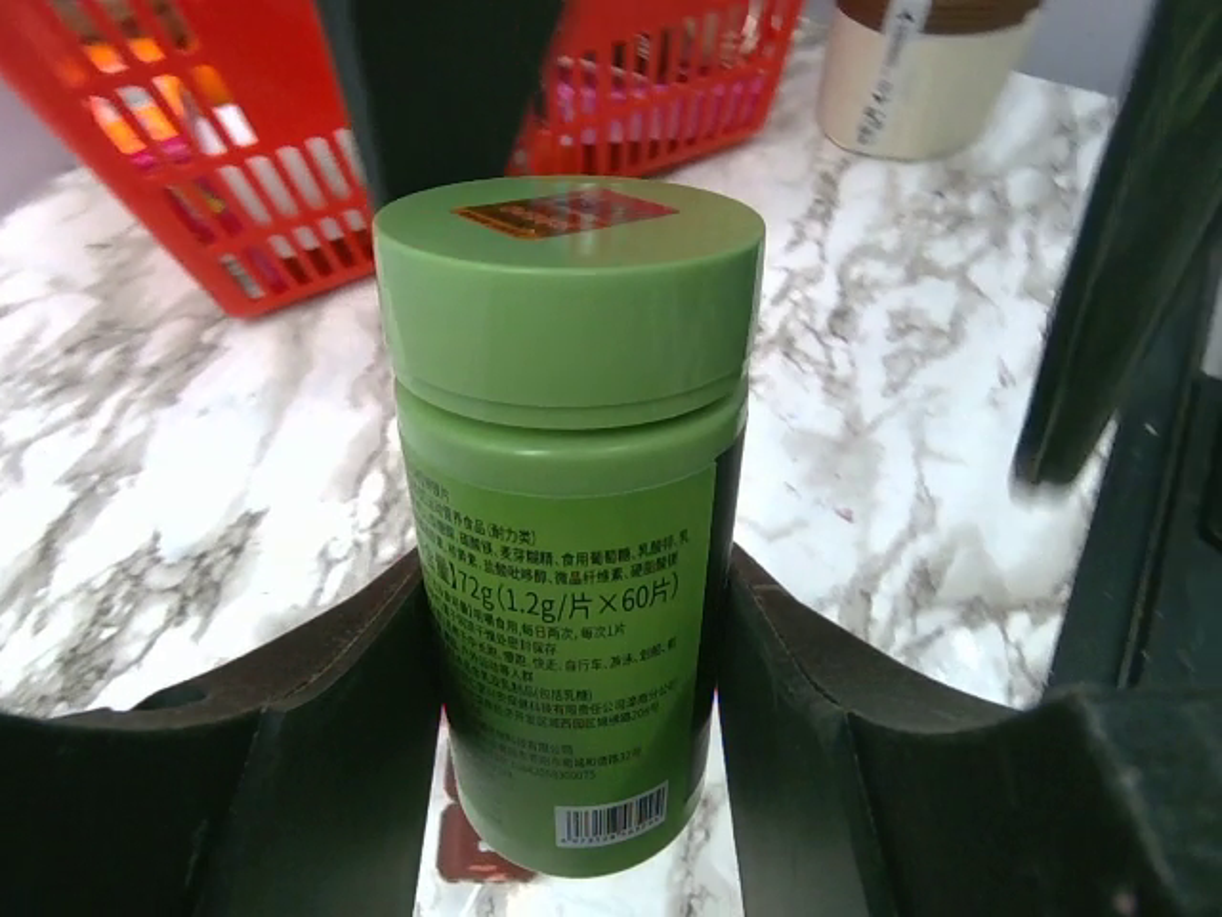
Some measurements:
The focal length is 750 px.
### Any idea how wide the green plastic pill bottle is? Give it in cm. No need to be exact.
4

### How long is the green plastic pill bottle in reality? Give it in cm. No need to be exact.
11

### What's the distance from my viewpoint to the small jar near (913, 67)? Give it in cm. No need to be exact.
46

